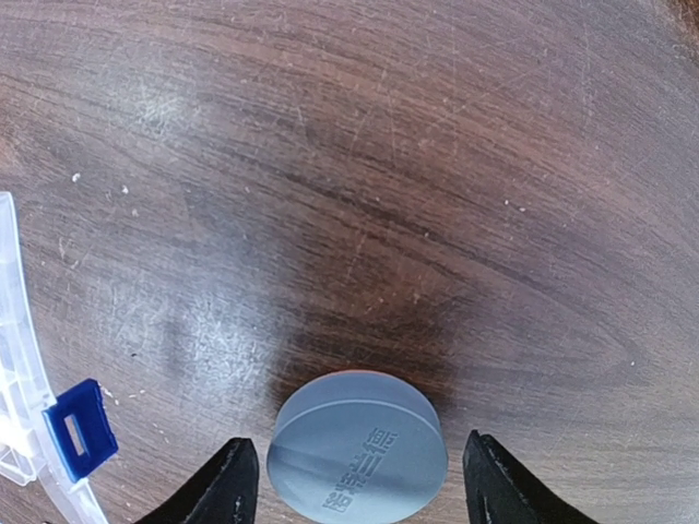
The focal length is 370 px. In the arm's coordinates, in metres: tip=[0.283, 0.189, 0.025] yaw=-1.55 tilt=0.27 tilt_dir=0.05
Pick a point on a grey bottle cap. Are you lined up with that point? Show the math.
Grey bottle cap: pixel (357, 455)
Where the gripper would land: (360, 457)
Gap right in the image ~ -0.001 m
Gap up in the image ~ 0.005 m
Image right, in the arm's axes = (cos(yaw), sin(yaw)) = (cos(-1.55), sin(-1.55)) = (0.021, -1.000)
Image up, in the arm's axes = (-sin(yaw), cos(yaw)) = (1.000, 0.021)
Move = gap right * image right + gap up * image up = -0.001 * (0.021, -1.000) + 0.005 * (1.000, 0.021) = (0.005, 0.001) m
Target = tip + move = (0.283, 0.189) + (0.005, 0.001) = (0.288, 0.190) m
Length of the move = sqrt(0.005**2 + 0.001**2) = 0.005 m
Lined up (within 0.02 m)? 0.005 < 0.02, so yes
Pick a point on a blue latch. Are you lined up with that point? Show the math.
Blue latch: pixel (79, 408)
Where the gripper would land: (360, 457)
Gap right in the image ~ -0.074 m
Gap up in the image ~ 0.019 m
Image right, in the arm's axes = (cos(yaw), sin(yaw)) = (cos(-1.55), sin(-1.55)) = (0.021, -1.000)
Image up, in the arm's axes = (-sin(yaw), cos(yaw)) = (1.000, 0.021)
Move = gap right * image right + gap up * image up = -0.074 * (0.021, -1.000) + 0.019 * (1.000, 0.021) = (0.017, 0.074) m
Target = tip + move = (0.283, 0.189) + (0.017, 0.074) = (0.300, 0.263) m
Length of the move = sqrt(0.017**2 + 0.074**2) = 0.076 m
Lined up (within 0.02 m)? 0.076 >= 0.02, so no
